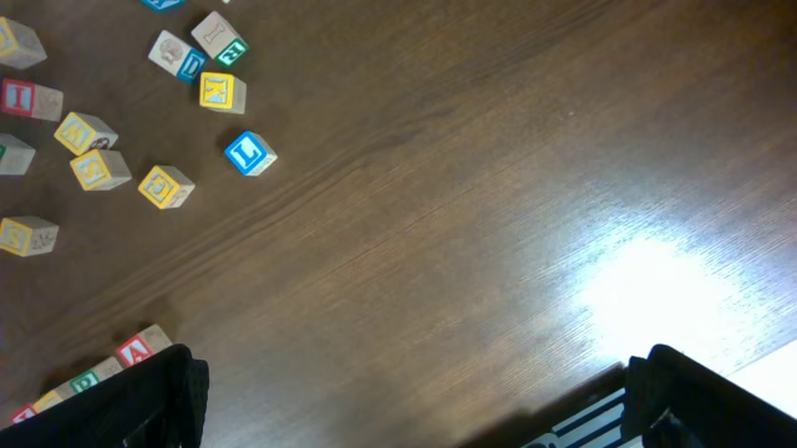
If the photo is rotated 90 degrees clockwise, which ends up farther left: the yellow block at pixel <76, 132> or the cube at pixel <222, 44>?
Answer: the yellow block
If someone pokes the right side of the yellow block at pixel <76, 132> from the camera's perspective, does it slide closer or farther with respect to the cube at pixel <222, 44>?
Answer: farther
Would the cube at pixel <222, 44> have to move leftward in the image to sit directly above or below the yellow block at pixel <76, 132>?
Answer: yes
